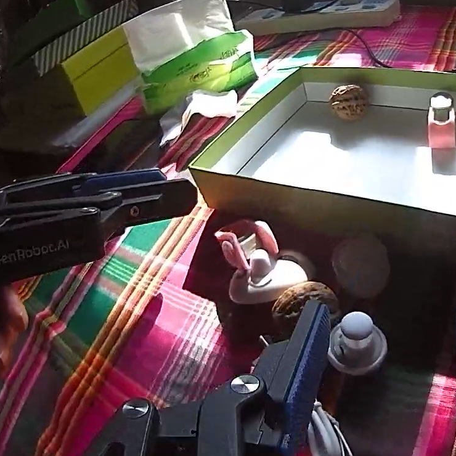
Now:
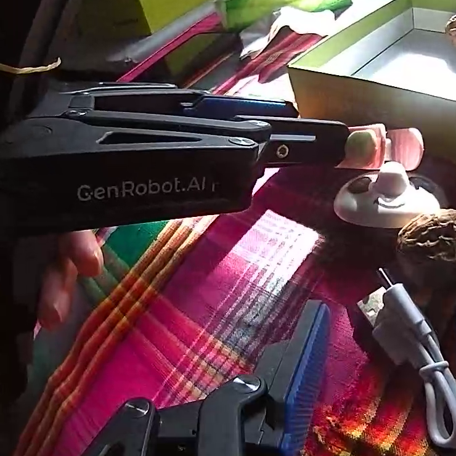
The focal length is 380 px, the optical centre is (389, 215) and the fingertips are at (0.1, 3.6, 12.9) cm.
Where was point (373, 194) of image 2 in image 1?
[249, 276]
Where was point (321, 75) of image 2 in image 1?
[213, 174]
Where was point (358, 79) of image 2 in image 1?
[241, 176]
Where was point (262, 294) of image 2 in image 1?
[187, 361]
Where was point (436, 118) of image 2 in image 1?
[303, 205]
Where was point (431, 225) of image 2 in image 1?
[292, 300]
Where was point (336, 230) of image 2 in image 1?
[231, 306]
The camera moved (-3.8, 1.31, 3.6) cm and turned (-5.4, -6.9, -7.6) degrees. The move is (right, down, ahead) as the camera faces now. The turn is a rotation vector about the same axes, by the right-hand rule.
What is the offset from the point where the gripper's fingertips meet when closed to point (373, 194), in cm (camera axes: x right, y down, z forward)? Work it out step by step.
Same point in image 1: (249, 276)
Lens distortion: too large to triangulate
Depth by eye ~ 14.4 cm
Right of the camera = (x - centre x) * depth / focal length = (373 - 389) * 14.4 / 380 = -0.6 cm
Down from the camera = (y - centre y) * depth / focal length = (194 - 215) * 14.4 / 380 = -0.8 cm
Offset = (right, down, depth) - fingertips = (-0.6, -0.8, 14.4) - (0.1, 3.6, 12.9) = (-0.7, -4.4, 1.5) cm
If I closed now, would that point be between the fingertips? no
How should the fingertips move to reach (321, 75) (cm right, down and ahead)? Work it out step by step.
Same point in image 1: (213, 174)
Lens distortion: too large to triangulate
Depth by eye ~ 17.4 cm
Right of the camera ~ -3.3 cm
Down from the camera ~ -6.8 cm
Offset = (right, down, depth) - fingertips = (-3.3, -6.8, 17.4) - (0.1, 3.6, 12.9) = (-3.4, -10.4, 4.5) cm
If I closed now, would that point be between the fingertips? no
